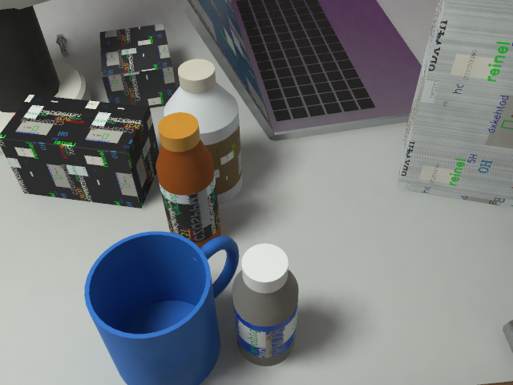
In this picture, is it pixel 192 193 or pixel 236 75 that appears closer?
pixel 192 193

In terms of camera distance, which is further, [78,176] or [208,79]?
[78,176]

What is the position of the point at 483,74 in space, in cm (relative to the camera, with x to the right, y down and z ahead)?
(17.5, -9.1, 41.2)

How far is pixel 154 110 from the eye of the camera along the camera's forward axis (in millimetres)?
613

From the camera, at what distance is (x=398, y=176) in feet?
1.751

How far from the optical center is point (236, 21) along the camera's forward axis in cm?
69.1

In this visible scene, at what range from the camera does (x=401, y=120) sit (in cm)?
58.6

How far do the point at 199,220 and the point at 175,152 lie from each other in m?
0.071

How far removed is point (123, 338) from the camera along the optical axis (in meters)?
0.325

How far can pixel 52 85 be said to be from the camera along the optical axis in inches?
22.42

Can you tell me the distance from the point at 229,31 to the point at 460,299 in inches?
14.23

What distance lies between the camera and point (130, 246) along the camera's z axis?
377 millimetres

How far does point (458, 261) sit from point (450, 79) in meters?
0.157

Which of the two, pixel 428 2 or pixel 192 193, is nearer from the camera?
pixel 192 193

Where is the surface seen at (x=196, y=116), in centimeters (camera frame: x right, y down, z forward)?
(-4.9, -6.2, 44.2)

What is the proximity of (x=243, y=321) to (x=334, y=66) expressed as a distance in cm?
37.9

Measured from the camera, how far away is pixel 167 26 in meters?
0.733
